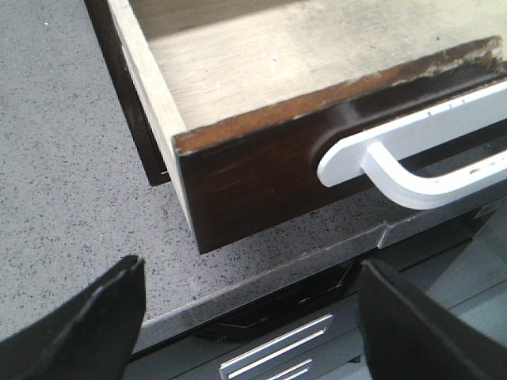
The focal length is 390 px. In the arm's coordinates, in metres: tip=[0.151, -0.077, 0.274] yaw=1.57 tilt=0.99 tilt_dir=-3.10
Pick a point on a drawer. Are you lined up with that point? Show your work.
Drawer: at (253, 182)
Spot straight below the gripper: below the image
Offset right in the image ≈ -0.001 m
Offset up in the image ≈ 0.048 m
Image right, in the arm's axes = (cos(yaw), sin(yaw)) = (cos(1.57), sin(1.57)) = (0.001, 1.000)
Image up, in the arm's axes = (-sin(yaw), cos(yaw)) = (-1.000, 0.001)
Move = offset right × image right + offset up × image up = -0.001 × (0.001, 1.000) + 0.048 × (-1.000, 0.001) = (-0.048, -0.001) m
Target = tip + move = (0.151, -0.077) + (-0.048, -0.001) = (0.103, -0.078) m
Distance to move = √((-0.048)² + (-0.001)²) = 0.048 m
Lined up (within 0.02 m)? 0.048 ≥ 0.02, so no
